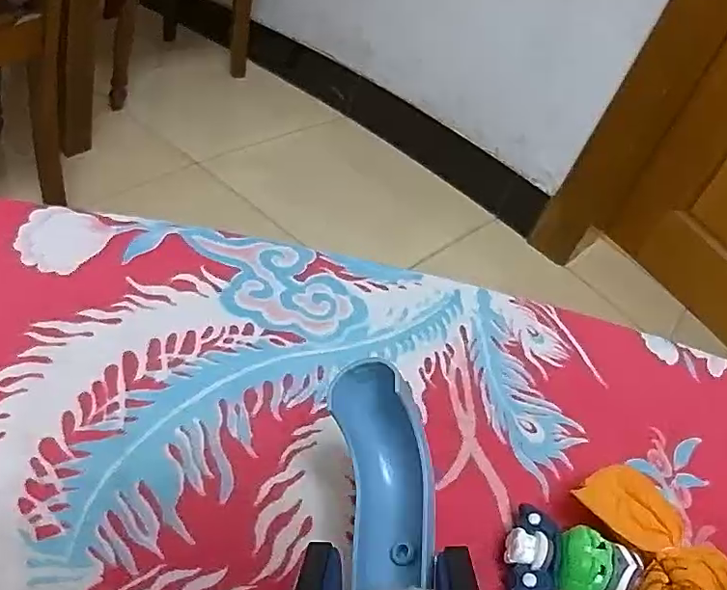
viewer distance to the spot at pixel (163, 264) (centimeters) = 20.8
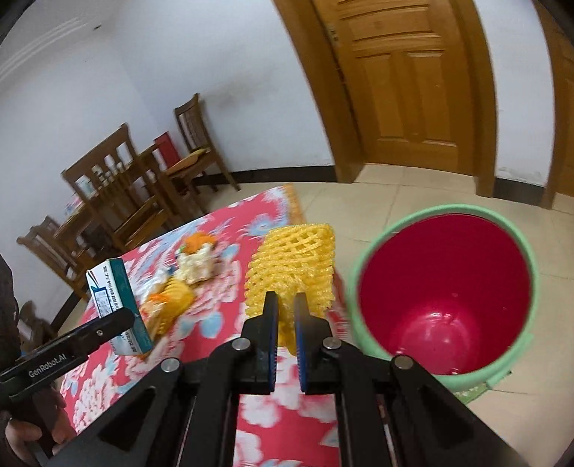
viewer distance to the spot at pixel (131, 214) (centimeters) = 103.0
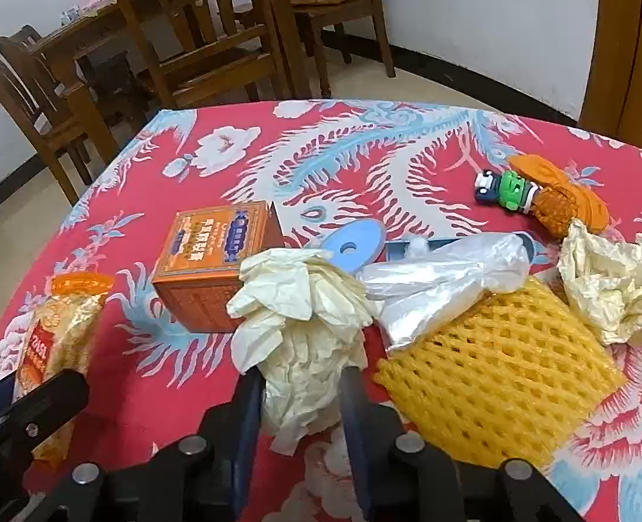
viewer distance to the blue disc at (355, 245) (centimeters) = 19.3
